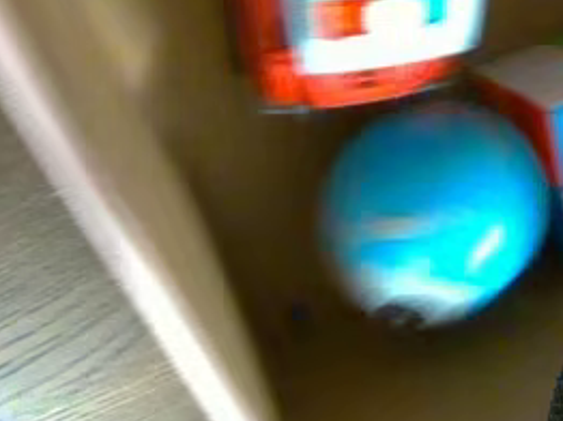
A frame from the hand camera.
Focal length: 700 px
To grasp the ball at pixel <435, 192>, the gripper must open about 62 millimeters.
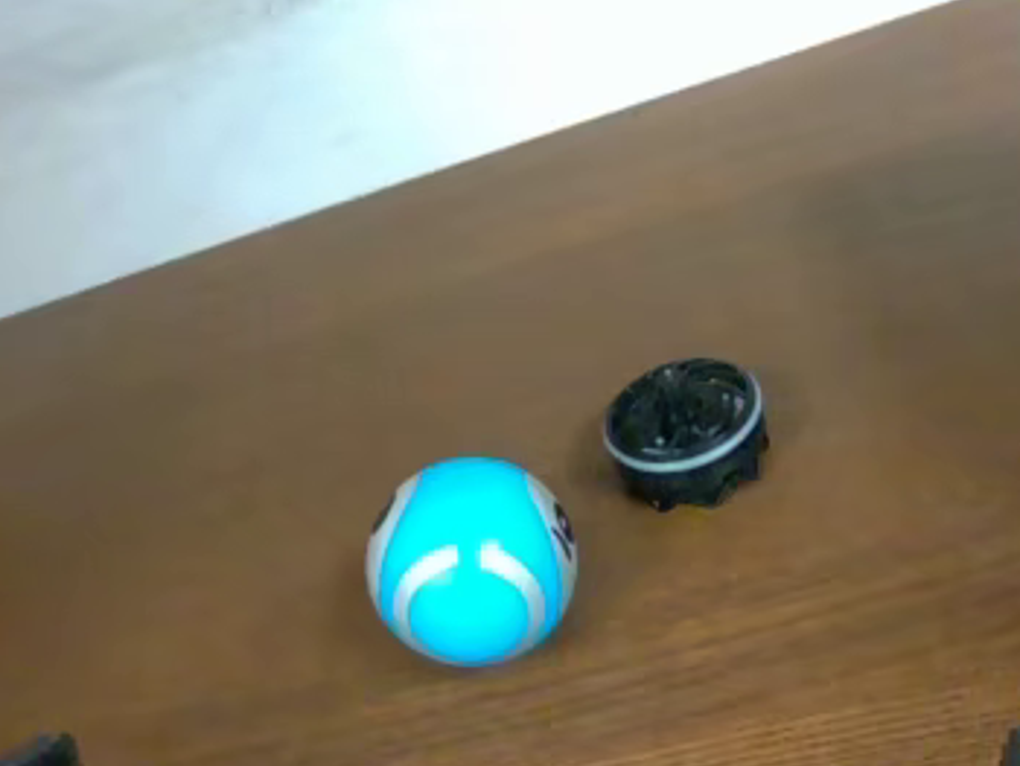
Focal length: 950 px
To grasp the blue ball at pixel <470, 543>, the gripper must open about 57 millimeters.
